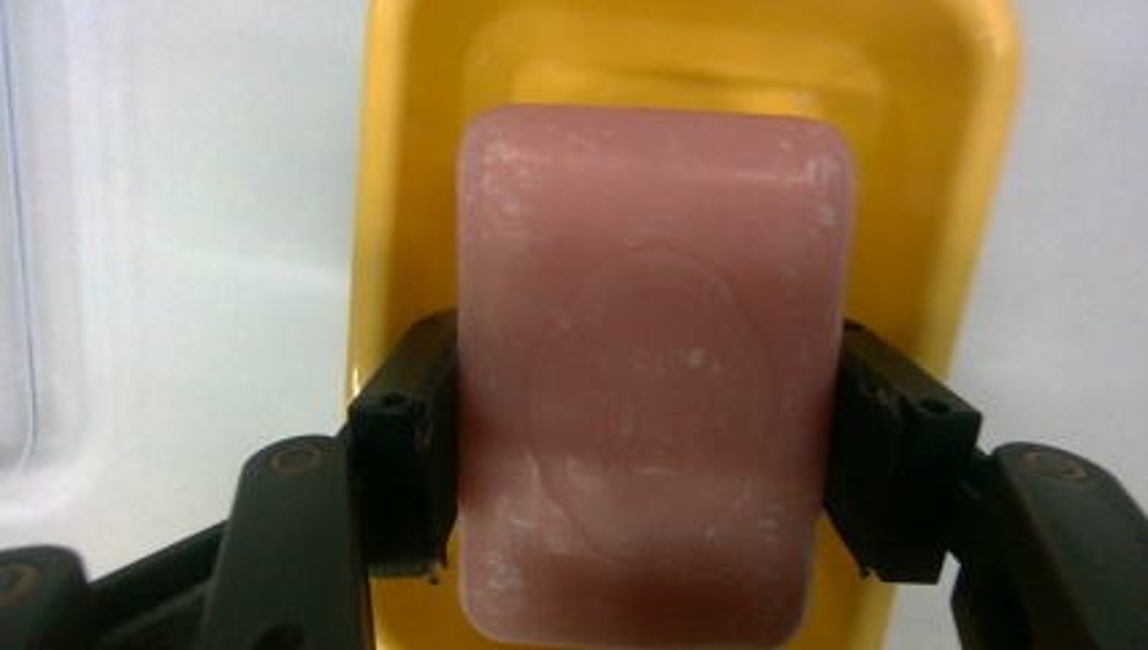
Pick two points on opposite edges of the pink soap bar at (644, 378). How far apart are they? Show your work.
True size ≈ 4.5 cm
Edges: (461, 371), (831, 386)
Size in the image = √((831 − 461)² + (386 − 371)²) = 370 px
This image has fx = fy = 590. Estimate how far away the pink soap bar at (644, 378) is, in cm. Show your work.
Depth = focal length × true size ÷ size in the image = 590 × 4.5 ÷ 370 = 7.2 cm
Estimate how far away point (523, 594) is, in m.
0.076
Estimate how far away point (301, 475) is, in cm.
6.1
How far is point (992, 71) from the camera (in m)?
0.079
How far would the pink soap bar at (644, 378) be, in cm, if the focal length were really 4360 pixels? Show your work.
Depth = focal length × true size ÷ size in the image = 4360 × 4.5 ÷ 370 = 53.0 cm
